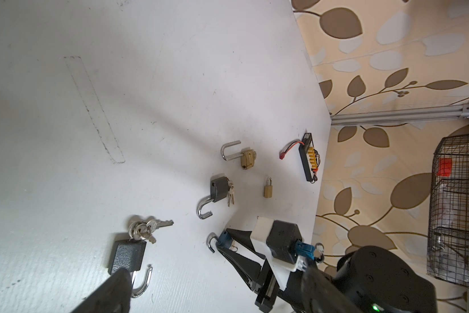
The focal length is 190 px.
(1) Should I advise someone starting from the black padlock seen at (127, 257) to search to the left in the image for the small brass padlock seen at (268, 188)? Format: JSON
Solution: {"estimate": "no"}
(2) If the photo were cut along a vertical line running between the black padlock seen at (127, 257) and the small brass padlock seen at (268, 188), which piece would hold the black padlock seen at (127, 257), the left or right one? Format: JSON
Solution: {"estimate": "left"}
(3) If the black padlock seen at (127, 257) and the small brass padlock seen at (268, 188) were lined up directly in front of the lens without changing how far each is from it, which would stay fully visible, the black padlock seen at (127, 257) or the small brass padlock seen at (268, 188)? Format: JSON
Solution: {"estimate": "the black padlock"}
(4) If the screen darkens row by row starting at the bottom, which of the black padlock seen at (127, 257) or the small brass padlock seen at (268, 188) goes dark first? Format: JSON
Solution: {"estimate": "the black padlock"}
